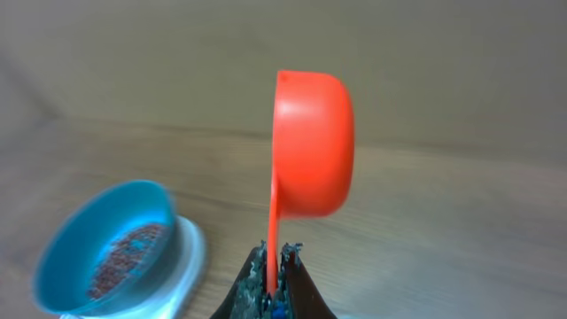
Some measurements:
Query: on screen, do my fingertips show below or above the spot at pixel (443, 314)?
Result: In the photo, the fingertips are above the spot at pixel (443, 314).
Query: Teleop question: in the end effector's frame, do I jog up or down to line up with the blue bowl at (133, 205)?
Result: Move down.
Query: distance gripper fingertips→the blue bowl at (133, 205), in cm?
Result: It measures 37.6cm.
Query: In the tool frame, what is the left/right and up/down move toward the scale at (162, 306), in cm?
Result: Approximately 14.3cm left and 23.1cm down.
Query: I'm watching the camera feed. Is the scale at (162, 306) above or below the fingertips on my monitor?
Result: The scale at (162, 306) appears below the fingertips in the picture.
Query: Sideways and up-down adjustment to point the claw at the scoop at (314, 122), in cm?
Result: 1.1cm right and 4.1cm up.
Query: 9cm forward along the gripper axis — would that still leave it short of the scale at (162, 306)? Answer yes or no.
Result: yes
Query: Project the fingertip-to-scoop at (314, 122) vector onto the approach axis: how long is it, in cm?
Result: About 2.3cm along the axis.
